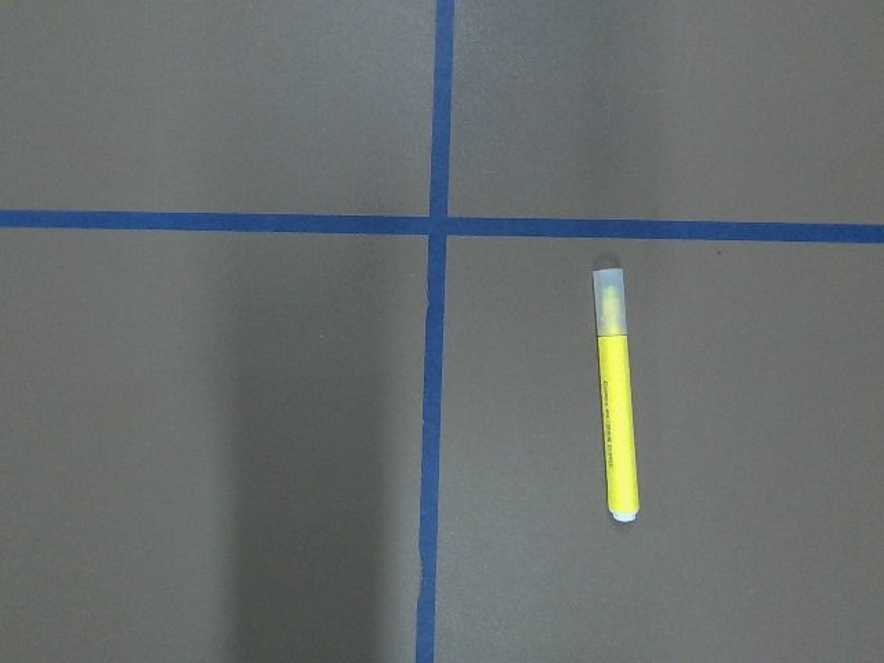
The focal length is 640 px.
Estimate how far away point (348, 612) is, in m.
0.357
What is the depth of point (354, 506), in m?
0.356
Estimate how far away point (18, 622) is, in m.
0.366
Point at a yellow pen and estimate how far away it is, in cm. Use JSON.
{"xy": [618, 434], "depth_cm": 33.8}
